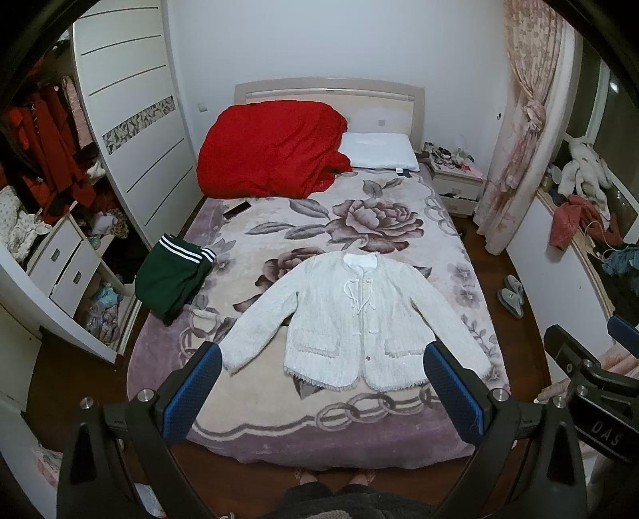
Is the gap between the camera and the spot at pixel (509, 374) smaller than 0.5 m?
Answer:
No
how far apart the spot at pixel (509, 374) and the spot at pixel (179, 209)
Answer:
Around 2.593 m
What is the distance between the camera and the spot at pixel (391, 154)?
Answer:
Around 1.447 m
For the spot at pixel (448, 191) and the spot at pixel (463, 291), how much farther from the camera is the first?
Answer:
Around 0.760 m
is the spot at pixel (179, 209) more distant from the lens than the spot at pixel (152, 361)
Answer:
Yes
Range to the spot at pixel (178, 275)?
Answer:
Around 0.808 m
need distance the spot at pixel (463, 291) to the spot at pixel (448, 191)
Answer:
Around 1.102 m
